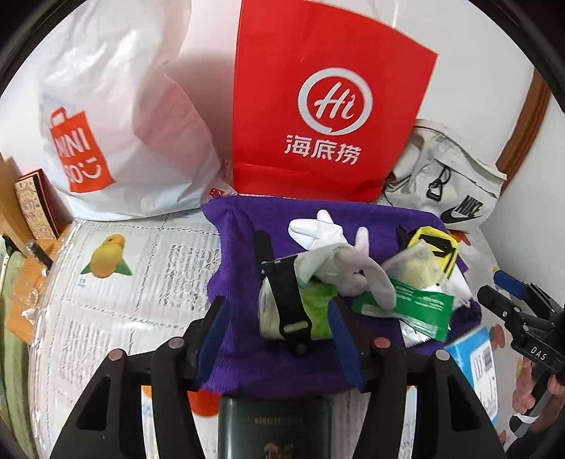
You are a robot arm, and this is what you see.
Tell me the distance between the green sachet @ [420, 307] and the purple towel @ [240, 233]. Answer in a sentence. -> The green sachet @ [420, 307] and the purple towel @ [240, 233] are 9 inches apart.
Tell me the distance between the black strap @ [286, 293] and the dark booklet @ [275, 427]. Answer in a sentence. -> The black strap @ [286, 293] and the dark booklet @ [275, 427] are 4 inches apart.
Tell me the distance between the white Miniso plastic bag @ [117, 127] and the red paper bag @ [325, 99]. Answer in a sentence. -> The white Miniso plastic bag @ [117, 127] and the red paper bag @ [325, 99] are 8 inches apart.
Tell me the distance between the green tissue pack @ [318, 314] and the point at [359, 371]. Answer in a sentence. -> The green tissue pack @ [318, 314] and the point at [359, 371] are 5 inches apart.
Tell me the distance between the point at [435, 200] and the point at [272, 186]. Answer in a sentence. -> The point at [435, 200] and the point at [272, 186] are 11 inches apart.
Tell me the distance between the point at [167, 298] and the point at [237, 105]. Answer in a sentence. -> The point at [167, 298] and the point at [237, 105] are 9 inches apart.
